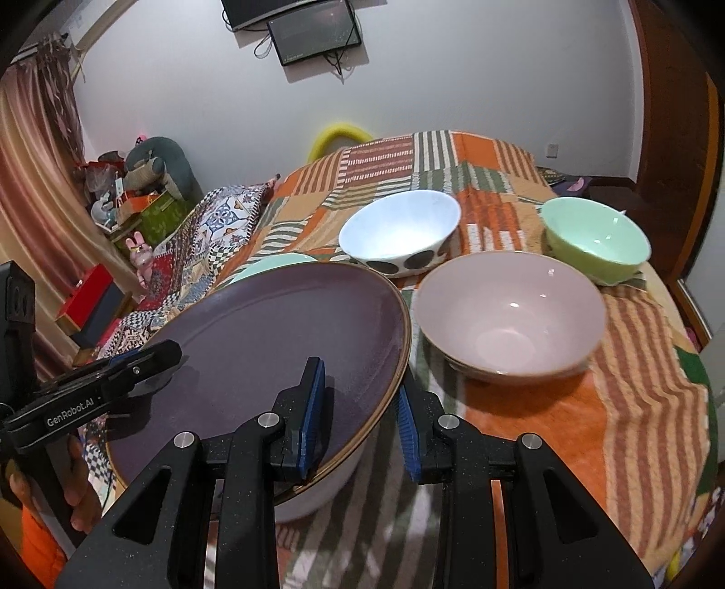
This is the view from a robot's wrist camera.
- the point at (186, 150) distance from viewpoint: 1.278m.
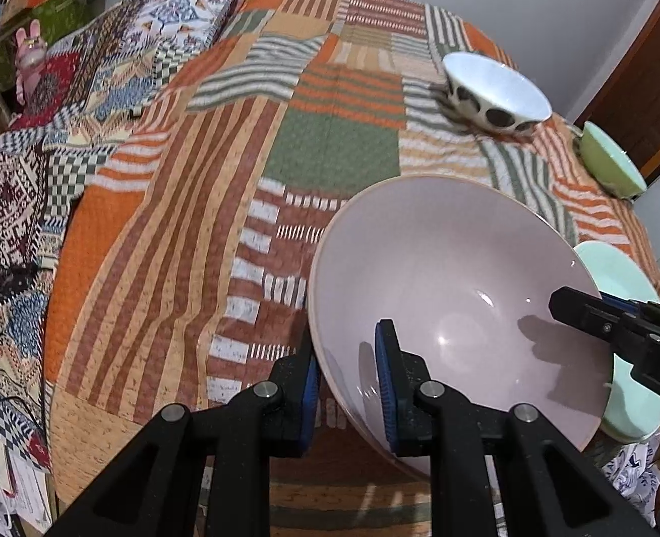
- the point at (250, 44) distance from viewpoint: 0.397m.
